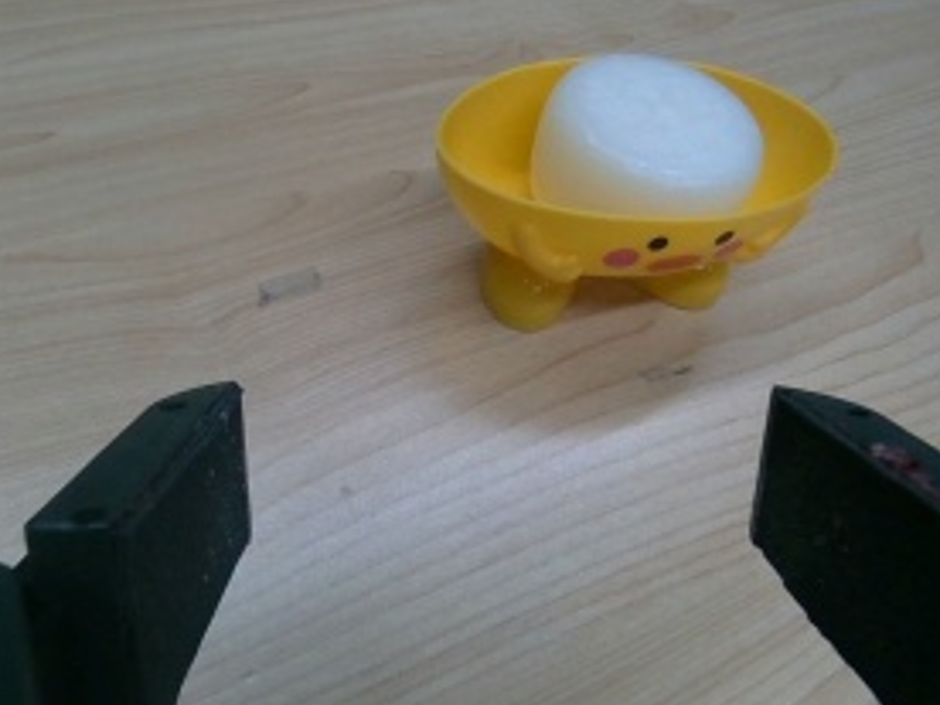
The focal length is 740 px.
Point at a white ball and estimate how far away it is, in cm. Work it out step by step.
Location: (648, 141)
Edge pixels: (541, 129), (762, 141)
Apparent size = √((762 - 541)² + (141 - 129)²) = 221 px
Real size ≈ 6.3 cm
Depth = focal length · real size / apparent size = 740 · 6.3 / 221 = 21.1 cm
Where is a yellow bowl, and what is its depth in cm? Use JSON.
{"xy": [556, 243], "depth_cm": 20.4}
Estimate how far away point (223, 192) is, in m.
0.261
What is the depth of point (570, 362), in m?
0.238
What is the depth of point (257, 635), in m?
0.179
